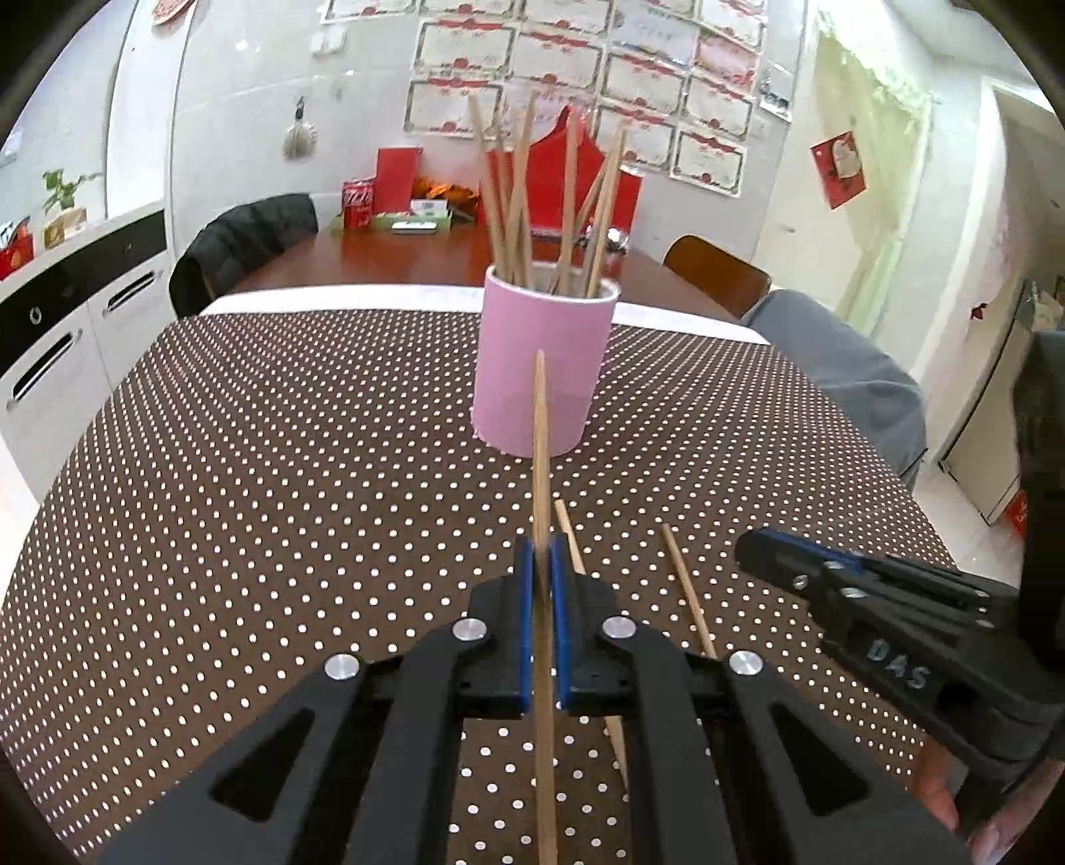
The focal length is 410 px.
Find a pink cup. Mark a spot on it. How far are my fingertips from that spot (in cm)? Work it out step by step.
Where the fingertips would meet: pixel (535, 552), depth ≈ 13.1 cm
Pink cup: pixel (523, 323), depth ≈ 21.5 cm
Ahead = object depth - fingertip depth = 21.5 - 13.1 = 8.4 cm
Right of the fingertips ≈ -0.7 cm
Down from the fingertips ≈ -10.1 cm
Distance = √(ahead² + right² + down²) = √(8.4² + (-0.7)² + (-10.1)²) = 13.2 cm
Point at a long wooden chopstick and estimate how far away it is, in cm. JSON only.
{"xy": [541, 458], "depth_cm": 15.7}
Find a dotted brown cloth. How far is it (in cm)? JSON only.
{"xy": [286, 491], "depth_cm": 20.9}
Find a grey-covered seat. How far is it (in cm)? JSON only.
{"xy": [837, 358], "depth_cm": 54.1}
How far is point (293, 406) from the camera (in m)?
0.271
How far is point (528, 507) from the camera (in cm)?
23.6
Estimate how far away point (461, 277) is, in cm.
54.5
